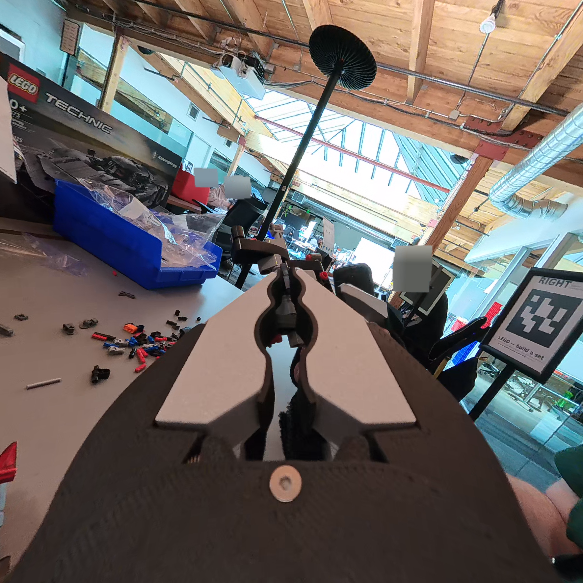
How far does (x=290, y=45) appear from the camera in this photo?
4.390m

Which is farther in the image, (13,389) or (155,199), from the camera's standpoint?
(155,199)

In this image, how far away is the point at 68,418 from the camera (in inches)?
8.51

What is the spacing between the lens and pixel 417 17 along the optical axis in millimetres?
2579

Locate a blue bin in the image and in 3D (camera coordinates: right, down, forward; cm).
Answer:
[125,243], at (-31.0, -8.7, 49.2)

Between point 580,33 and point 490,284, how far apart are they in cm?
353.4

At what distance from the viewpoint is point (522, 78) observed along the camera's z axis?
116.59 inches

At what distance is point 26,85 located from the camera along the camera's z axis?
445mm

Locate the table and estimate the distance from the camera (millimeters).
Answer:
(39, 410), 211 millimeters

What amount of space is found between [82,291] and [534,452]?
439.6 centimetres

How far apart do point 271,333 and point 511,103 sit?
473.4 cm

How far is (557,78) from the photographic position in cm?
280.2

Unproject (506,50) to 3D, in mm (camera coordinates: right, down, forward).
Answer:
(2148, -2406, 2781)

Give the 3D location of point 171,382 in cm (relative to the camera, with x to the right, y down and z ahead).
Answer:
(-3.3, 2.5, 7.2)

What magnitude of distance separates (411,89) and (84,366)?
4551 millimetres

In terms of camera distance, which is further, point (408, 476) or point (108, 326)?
point (108, 326)

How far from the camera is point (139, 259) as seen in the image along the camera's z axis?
0.488 meters

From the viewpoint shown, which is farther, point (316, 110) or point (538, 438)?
point (538, 438)

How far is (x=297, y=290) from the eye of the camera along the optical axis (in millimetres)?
119
